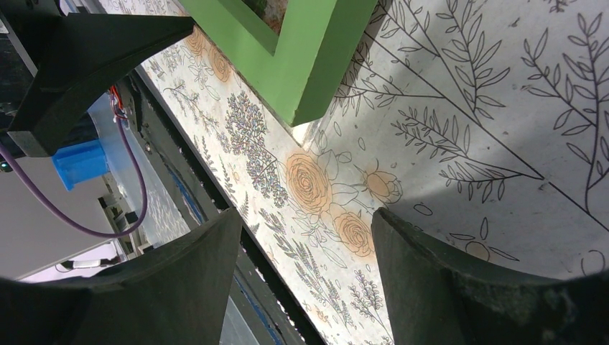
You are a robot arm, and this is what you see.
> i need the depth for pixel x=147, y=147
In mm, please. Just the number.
423
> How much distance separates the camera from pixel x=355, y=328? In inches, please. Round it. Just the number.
8
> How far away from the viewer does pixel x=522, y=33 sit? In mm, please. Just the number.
86
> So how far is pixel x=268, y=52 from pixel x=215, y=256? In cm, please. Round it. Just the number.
8
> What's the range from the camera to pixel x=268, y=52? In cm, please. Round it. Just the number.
13
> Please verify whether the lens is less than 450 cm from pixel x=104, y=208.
Yes.
